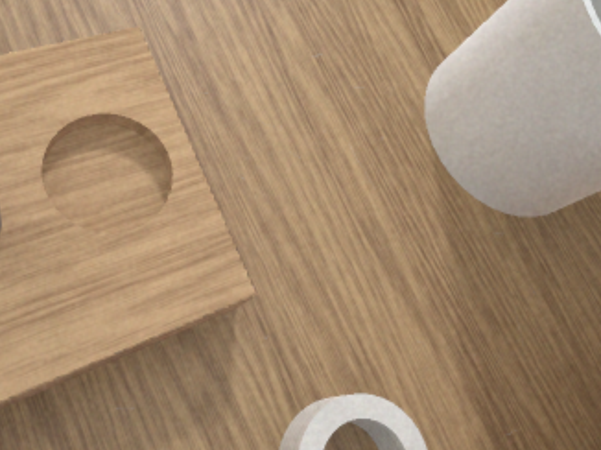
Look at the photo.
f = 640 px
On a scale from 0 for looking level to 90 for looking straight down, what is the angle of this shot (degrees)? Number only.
62
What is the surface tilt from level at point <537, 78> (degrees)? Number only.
90
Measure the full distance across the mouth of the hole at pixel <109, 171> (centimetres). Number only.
4.2
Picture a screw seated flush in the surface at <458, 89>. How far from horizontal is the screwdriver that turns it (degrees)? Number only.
0
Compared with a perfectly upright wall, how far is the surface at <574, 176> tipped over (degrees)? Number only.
0
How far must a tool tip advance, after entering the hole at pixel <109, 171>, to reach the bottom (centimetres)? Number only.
0.8
